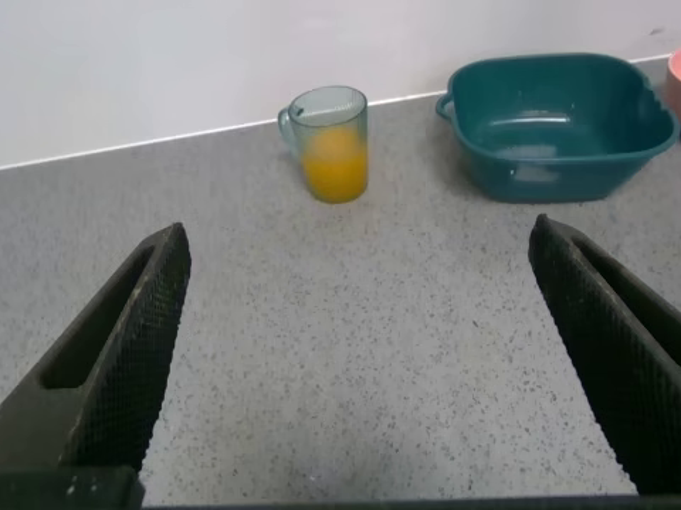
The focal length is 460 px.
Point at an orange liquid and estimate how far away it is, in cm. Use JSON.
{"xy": [335, 167], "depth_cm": 49.5}
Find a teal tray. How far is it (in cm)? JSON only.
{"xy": [559, 126], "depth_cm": 56.6}
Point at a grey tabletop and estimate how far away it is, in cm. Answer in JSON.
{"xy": [349, 312], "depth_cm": 42.8}
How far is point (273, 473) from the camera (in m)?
0.338
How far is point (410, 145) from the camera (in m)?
0.598
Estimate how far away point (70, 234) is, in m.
0.566
